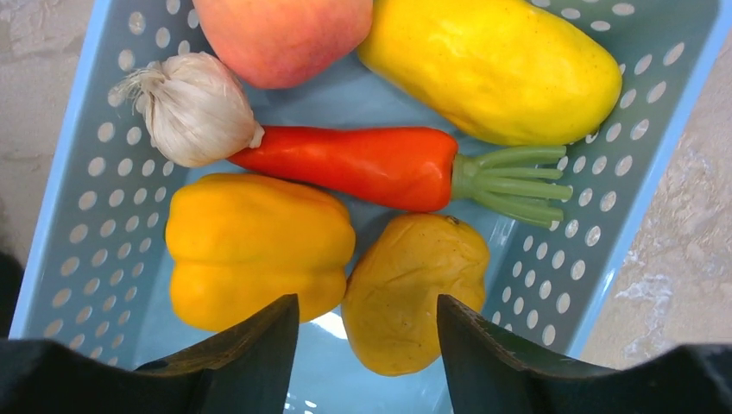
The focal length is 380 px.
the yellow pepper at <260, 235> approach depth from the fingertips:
0.025 meters
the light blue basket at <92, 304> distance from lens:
0.178 meters
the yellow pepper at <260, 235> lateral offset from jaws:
left 0.044 meters
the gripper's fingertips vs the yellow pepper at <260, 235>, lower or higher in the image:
lower
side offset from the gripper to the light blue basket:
left 0.132 meters
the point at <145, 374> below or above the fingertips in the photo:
below
